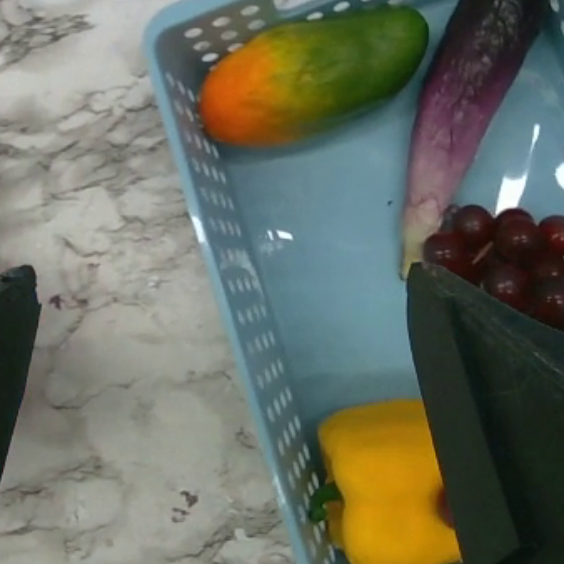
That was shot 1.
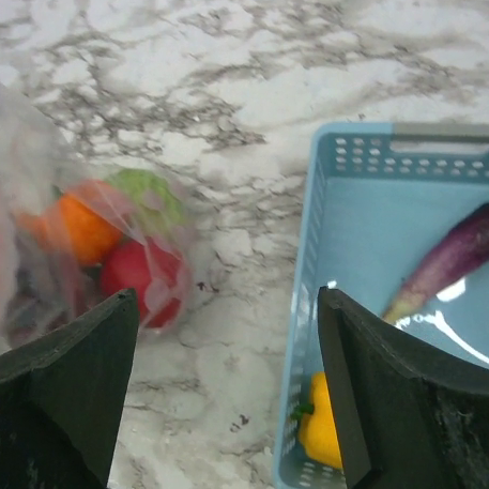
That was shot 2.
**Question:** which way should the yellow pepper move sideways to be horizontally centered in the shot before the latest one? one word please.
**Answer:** left

